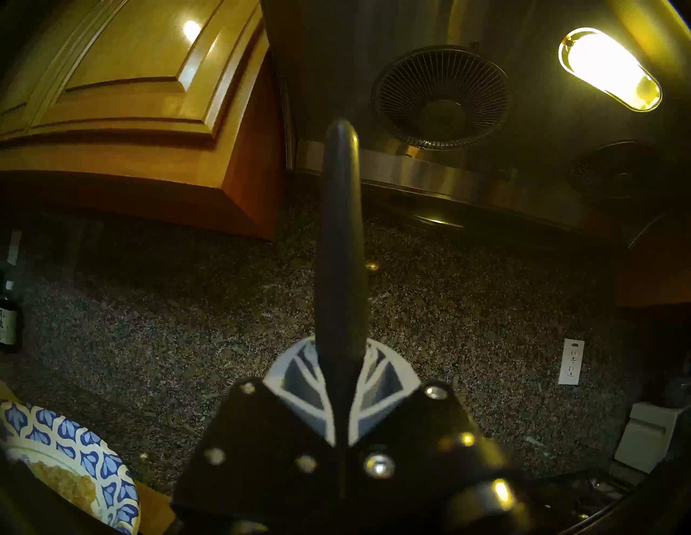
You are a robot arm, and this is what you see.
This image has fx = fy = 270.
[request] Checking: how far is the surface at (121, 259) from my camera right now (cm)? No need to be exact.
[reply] approximately 56 centimetres
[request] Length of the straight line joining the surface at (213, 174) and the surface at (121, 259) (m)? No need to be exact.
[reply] approximately 0.46 metres
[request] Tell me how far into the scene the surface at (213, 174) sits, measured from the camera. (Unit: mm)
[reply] approximately 298 millimetres
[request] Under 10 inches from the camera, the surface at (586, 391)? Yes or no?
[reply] no
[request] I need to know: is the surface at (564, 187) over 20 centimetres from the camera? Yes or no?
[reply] yes
